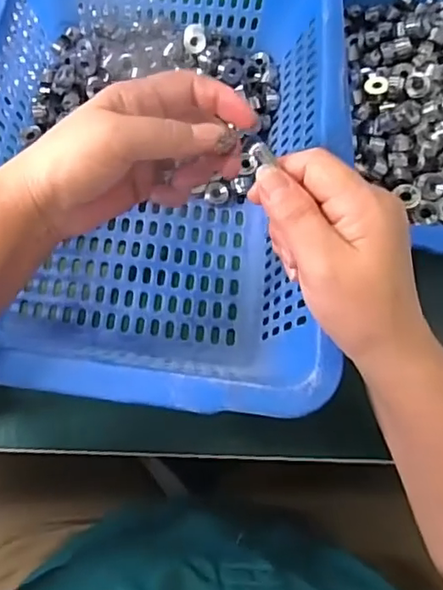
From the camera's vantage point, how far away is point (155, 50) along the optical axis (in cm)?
44.3

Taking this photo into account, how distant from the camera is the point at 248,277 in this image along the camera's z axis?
0.458 metres

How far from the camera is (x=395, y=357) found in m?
0.301

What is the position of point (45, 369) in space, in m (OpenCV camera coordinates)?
(-0.106, 0.043, 0.333)

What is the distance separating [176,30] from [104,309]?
0.840 ft

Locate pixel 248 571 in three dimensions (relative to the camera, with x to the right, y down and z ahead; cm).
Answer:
(0.9, 12.5, 29.1)

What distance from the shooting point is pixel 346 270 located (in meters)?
0.285

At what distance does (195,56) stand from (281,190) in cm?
22.0

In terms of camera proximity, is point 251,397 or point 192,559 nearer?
point 192,559

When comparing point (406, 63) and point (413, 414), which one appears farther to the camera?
point (406, 63)

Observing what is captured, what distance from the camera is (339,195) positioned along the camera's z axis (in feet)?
0.949

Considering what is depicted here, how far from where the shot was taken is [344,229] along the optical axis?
0.953 feet

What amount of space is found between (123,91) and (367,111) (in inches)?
9.86

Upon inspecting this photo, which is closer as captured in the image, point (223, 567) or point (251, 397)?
point (223, 567)

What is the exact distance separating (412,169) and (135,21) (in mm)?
266

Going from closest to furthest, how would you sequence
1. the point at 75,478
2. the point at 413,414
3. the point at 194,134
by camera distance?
the point at 194,134
the point at 413,414
the point at 75,478

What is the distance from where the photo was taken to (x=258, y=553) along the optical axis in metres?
0.315

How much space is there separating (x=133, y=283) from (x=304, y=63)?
223 millimetres

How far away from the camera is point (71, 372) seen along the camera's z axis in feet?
1.095

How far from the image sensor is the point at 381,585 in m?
0.316

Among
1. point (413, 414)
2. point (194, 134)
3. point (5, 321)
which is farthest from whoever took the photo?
point (5, 321)

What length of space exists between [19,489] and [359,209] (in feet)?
1.624

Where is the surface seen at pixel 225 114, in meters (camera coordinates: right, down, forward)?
(0.003, -0.103, 0.306)
